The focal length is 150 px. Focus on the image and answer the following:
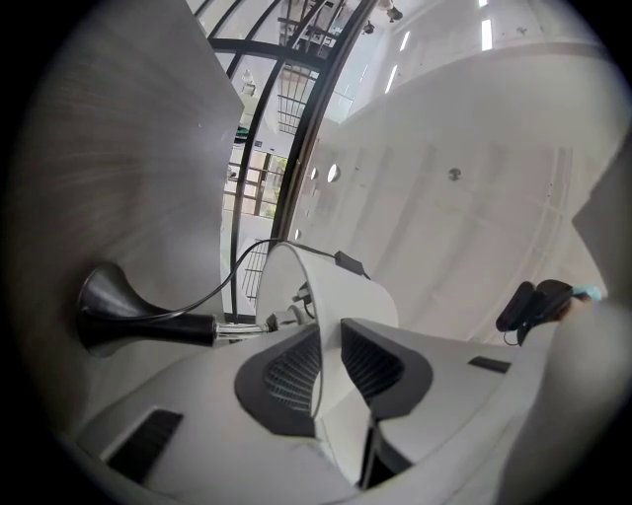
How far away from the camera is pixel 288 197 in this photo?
59.6 cm

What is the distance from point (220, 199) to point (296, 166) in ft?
1.005

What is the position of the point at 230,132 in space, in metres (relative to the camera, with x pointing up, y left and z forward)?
(0.335, 0.262, 0.319)

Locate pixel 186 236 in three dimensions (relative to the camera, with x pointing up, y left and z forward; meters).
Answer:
(0.030, 0.299, 0.259)

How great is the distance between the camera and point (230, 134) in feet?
1.061

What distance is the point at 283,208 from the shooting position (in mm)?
619

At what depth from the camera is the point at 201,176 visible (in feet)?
0.862

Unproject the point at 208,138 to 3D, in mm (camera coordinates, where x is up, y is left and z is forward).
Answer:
(238, 243, 227)

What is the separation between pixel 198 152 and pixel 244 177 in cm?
37.3

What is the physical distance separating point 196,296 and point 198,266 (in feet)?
0.284

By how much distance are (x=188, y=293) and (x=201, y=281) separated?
0.329ft

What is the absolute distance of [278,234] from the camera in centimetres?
67.2

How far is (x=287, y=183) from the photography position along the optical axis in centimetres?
57.5

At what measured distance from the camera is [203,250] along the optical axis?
37.3 centimetres

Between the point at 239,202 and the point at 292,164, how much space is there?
0.285m

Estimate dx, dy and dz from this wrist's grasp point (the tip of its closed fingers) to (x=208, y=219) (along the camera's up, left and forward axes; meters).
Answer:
(0.143, 0.343, 0.261)

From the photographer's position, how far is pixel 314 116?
448 millimetres

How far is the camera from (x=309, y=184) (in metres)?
5.060

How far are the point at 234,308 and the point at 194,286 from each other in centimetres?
61.3
